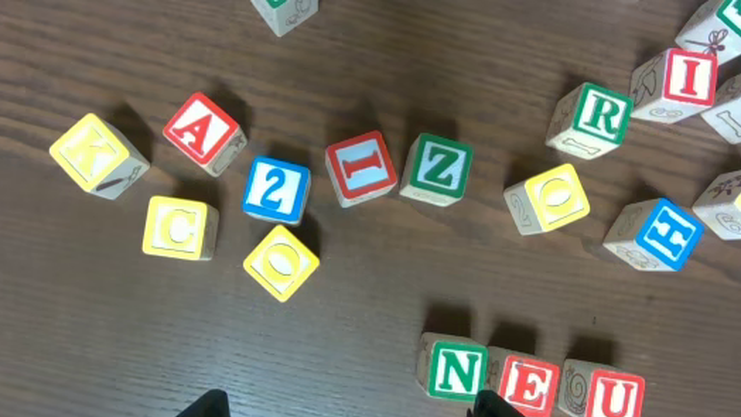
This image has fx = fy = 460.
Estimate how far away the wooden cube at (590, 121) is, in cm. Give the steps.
Actual size ≈ 3.9 cm
Endpoints: (578, 156), (602, 88)
Size in pixels = √((602 − 578)² + (156 − 88)²) = 72 px
Distance from the camera = focal length × actual size ÷ size in pixels = 460 × 3.9 ÷ 72 = 24.9 cm
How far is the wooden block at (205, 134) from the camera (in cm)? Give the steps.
Actual size ≈ 2.8 cm
Endpoints: (188, 155), (224, 113)
Size in pixels = √((224 − 188)² + (155 − 113)²) = 55 px
Distance from the camera = focal length × actual size ÷ size in pixels = 460 × 2.8 ÷ 55 = 23.4 cm
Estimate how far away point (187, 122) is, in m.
0.236
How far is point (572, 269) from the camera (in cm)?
27.6
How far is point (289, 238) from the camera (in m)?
0.237
